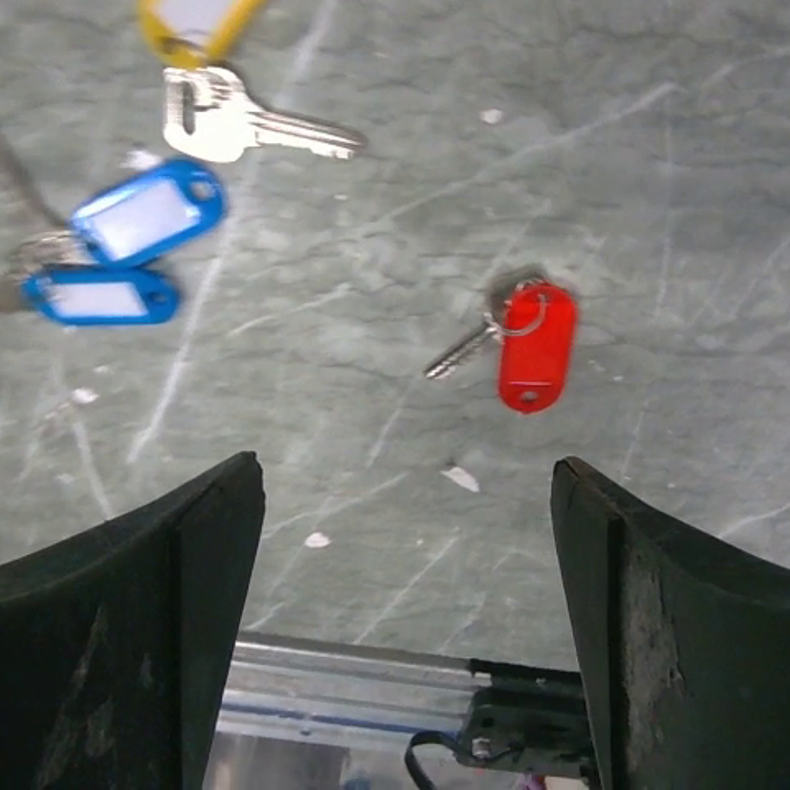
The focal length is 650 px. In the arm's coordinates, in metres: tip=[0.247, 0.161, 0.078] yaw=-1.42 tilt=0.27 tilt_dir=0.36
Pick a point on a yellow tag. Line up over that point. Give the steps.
Yellow tag: pixel (191, 33)
Spot straight below the gripper: (436, 314)
Error right in the picture ~ -0.062 m
Error up in the picture ~ 0.081 m
Picture right, in the arm's axes = (cos(yaw), sin(yaw)) = (cos(-1.42), sin(-1.42)) = (0.150, -0.989)
Picture up, in the arm's axes = (-sin(yaw), cos(yaw)) = (0.989, 0.150)
Move = error right * picture right + error up * picture up = -0.062 * (0.150, -0.989) + 0.081 * (0.989, 0.150) = (0.071, 0.073) m
Goal = tip + move = (0.247, 0.161) + (0.071, 0.073) = (0.318, 0.234) m
Distance to move = sqrt(0.071**2 + 0.073**2) = 0.102 m
Lined up before the move (within 0.02 m)? 0.102 >= 0.02, so no
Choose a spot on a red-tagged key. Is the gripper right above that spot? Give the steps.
Red-tagged key: pixel (542, 311)
Spot straight below the gripper: (436, 314)
Error right in the picture ~ 0.033 m
Error up in the picture ~ 0.004 m
Picture right, in the arm's axes = (cos(yaw), sin(yaw)) = (cos(-1.42), sin(-1.42)) = (0.150, -0.989)
Picture up, in the arm's axes = (-sin(yaw), cos(yaw)) = (0.989, 0.150)
Move = error right * picture right + error up * picture up = 0.033 * (0.150, -0.989) + 0.004 * (0.989, 0.150) = (0.009, -0.032) m
Goal = tip + move = (0.247, 0.161) + (0.009, -0.032) = (0.256, 0.129) m
Distance to move = sqrt(0.009**2 + (-0.032)**2) = 0.033 m
Lined up (within 0.02 m)? 0.033 >= 0.02, so no
